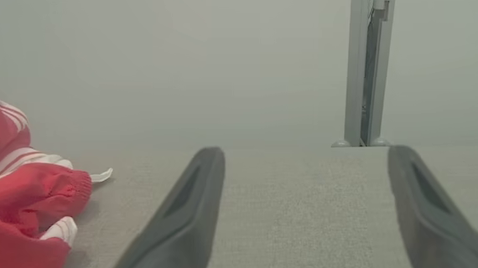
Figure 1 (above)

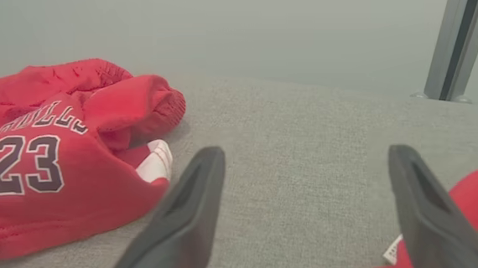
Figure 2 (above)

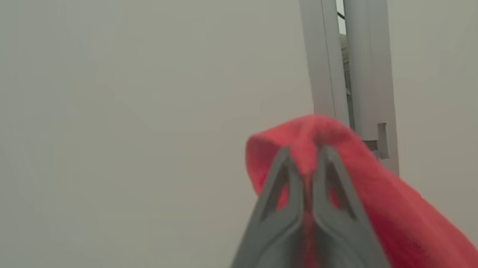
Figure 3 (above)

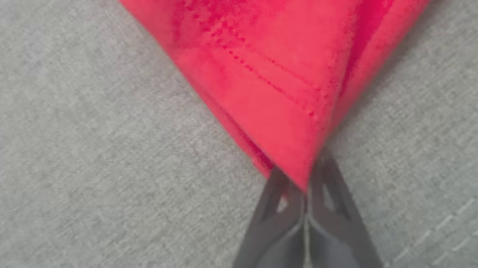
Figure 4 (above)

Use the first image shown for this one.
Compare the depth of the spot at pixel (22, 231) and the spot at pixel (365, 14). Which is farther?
spot at pixel (365, 14)
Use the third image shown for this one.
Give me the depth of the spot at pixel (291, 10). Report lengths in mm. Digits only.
301
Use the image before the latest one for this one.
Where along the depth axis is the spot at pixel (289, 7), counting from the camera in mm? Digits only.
300
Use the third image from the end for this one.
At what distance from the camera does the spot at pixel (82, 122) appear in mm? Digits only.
226
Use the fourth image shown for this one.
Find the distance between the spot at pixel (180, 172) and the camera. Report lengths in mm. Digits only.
117
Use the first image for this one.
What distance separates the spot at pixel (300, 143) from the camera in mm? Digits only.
762
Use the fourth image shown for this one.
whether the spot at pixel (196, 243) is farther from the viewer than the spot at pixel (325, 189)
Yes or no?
yes
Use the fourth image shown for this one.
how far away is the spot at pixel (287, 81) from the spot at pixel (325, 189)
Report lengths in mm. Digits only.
32
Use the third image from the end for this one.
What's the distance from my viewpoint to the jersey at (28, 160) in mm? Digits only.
214
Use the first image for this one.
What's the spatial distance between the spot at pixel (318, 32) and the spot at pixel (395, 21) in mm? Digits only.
131
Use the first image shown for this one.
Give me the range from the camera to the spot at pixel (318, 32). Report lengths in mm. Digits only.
665
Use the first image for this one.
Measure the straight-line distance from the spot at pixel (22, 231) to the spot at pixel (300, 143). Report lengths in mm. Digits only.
525
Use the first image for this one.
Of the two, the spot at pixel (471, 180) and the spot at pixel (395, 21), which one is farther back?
spot at pixel (395, 21)
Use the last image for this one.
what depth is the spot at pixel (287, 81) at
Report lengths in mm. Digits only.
106
